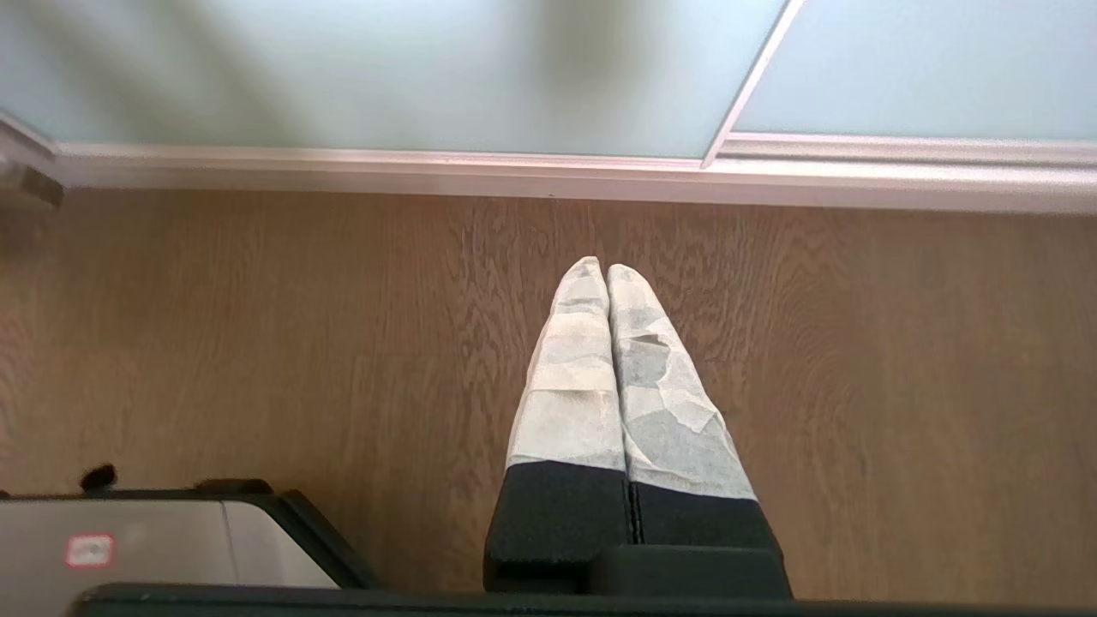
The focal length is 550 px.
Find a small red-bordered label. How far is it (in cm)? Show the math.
Position in the image: (89, 551)
Edges: (66, 551), (112, 551)
Size in pixels = 112 - 66 = 46 px
Real size: about 3.5 cm
Distance = focal length * real size / size in pixels = 550 * 3.5 / 46 = 41.8 cm
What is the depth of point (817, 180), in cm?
74.0
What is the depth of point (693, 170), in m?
0.725
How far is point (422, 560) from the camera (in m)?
0.663
